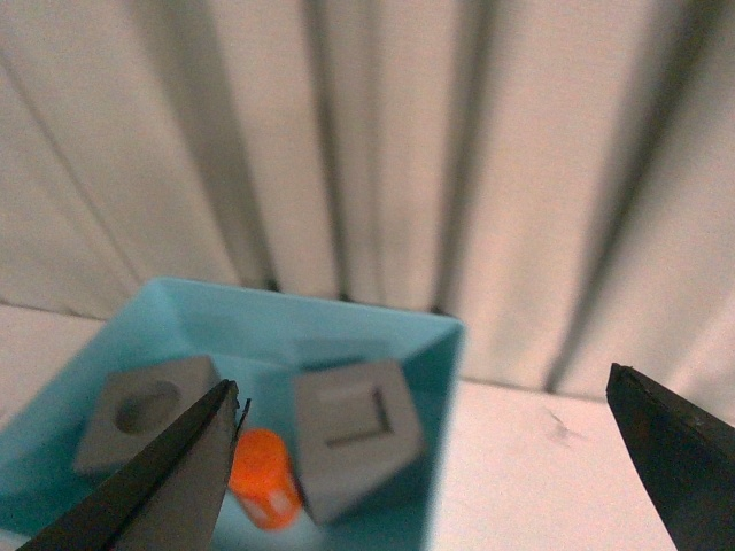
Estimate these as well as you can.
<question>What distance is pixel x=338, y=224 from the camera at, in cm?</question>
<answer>37.2 centimetres</answer>
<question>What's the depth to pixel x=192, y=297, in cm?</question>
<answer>44.6 centimetres</answer>
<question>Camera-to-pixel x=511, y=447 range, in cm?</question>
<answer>39.8 centimetres</answer>
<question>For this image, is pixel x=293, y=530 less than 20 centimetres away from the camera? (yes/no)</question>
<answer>No</answer>
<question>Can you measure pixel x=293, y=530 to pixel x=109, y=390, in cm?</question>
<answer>18.5 centimetres</answer>
